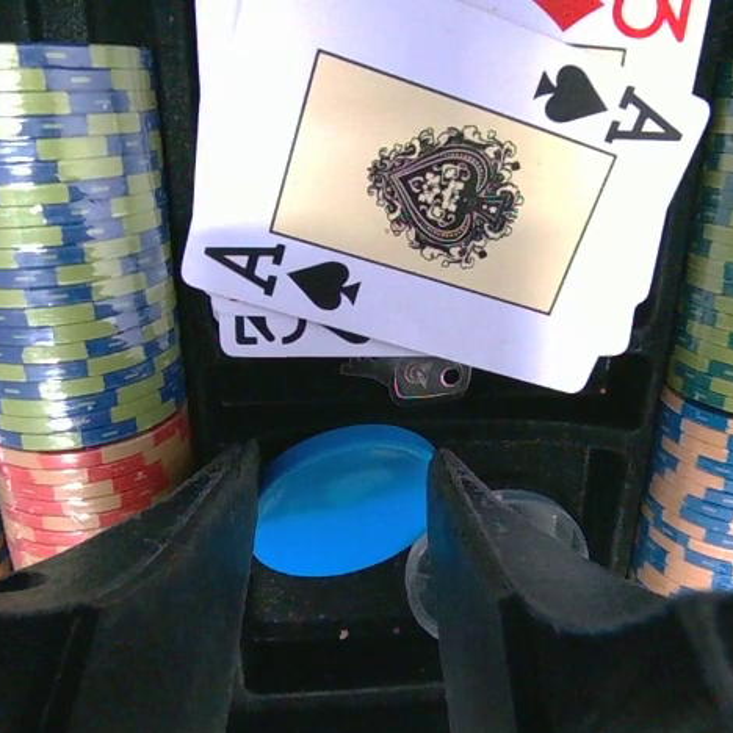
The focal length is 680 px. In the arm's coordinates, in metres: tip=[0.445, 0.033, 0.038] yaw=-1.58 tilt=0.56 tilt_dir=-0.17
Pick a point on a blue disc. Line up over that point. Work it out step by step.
Blue disc: at (345, 503)
Where the gripper would land: (344, 459)
Offset right in the image: about 0.000 m
Offset up in the image: about -0.012 m
Image right, in the arm's axes = (cos(yaw), sin(yaw)) = (cos(-1.58), sin(-1.58)) = (-0.009, -1.000)
Image up, in the arm's axes = (-sin(yaw), cos(yaw)) = (1.000, -0.009)
Move = offset right * image right + offset up * image up = 0.000 * (-0.009, -1.000) + (-0.012) * (1.000, -0.009) = (-0.012, 0.000) m
New position = tip + move = (0.445, 0.033) + (-0.012, 0.000) = (0.433, 0.033) m
Length of the move = sqrt((-0.012)^2 + 0.000^2) = 0.012 m
Lined up already (within 0.02 m)? 0.012 < 0.02, so yes
